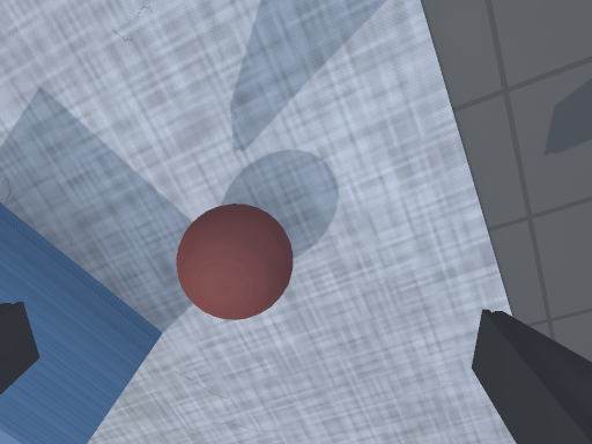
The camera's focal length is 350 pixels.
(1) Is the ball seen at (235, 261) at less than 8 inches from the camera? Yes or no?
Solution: Yes
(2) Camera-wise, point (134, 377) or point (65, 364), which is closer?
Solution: Point (65, 364)
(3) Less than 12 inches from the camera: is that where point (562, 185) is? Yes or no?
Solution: Yes
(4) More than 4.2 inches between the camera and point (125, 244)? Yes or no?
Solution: Yes
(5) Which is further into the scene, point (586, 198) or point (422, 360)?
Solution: Point (422, 360)
